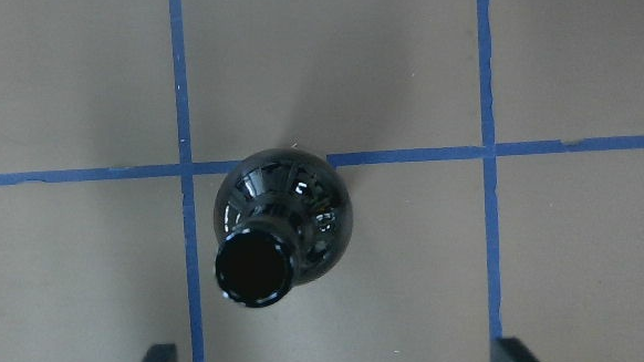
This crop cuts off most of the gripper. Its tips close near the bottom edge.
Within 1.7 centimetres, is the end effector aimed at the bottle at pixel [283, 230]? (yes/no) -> No.
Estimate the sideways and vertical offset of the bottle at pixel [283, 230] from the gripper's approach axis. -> 1.5 centimetres to the left; 3.5 centimetres up.
